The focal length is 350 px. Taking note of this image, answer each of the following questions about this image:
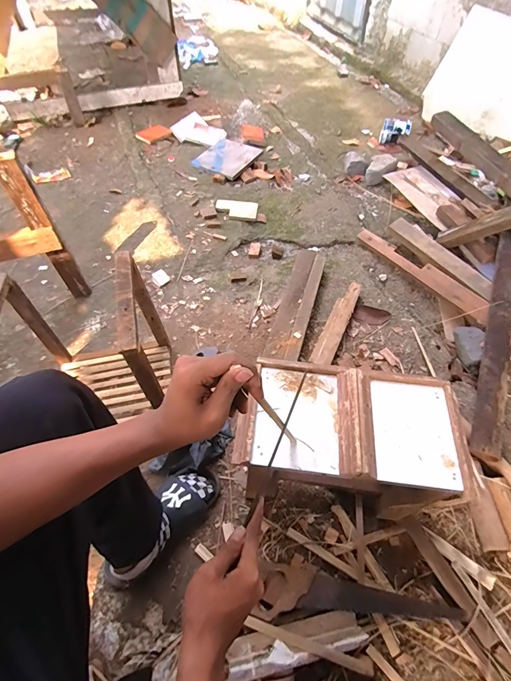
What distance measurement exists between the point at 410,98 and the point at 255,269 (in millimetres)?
1680

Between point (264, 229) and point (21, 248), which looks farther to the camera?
point (264, 229)

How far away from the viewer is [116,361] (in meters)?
0.975

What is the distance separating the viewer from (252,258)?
4.324ft

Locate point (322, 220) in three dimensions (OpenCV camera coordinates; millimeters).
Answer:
(275, -491, 1419)

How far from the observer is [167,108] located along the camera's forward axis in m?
2.009

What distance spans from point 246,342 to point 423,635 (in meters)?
0.761

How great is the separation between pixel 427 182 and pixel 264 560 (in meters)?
1.466

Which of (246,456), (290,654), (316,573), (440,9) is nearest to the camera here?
(246,456)

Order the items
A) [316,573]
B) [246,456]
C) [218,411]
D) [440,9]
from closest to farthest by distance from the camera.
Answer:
1. [218,411]
2. [246,456]
3. [316,573]
4. [440,9]

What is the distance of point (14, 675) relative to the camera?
0.329 metres

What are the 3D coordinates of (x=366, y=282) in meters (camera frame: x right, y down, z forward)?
(0.382, -0.198, 1.192)

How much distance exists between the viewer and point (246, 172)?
160.9 cm

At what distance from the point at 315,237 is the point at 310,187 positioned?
352 millimetres

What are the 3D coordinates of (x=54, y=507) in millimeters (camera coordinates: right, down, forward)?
(-193, 160, 334)

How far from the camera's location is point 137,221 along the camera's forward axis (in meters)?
1.406

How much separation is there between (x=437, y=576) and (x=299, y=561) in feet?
0.905

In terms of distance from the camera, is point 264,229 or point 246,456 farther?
point 264,229

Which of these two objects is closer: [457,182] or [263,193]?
[457,182]

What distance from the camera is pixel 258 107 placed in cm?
207.2

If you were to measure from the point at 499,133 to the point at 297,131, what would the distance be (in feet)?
3.142

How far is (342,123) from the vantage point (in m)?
1.917

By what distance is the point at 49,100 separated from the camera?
189.0cm
